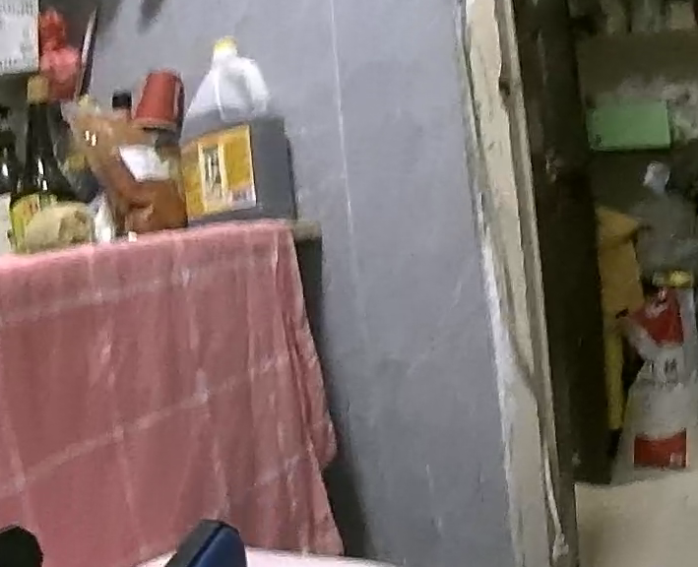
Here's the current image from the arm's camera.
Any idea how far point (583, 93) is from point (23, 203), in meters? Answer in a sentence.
That's roughly 1.60 m.
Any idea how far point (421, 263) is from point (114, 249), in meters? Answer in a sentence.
That's roughly 0.36 m.
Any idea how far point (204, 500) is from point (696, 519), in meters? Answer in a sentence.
That's roughly 1.12 m.
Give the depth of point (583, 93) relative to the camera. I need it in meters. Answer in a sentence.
I'd estimate 1.72 m.
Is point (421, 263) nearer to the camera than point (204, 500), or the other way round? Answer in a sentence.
That's point (204, 500).
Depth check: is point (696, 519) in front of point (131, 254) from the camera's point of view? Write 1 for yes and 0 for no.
0
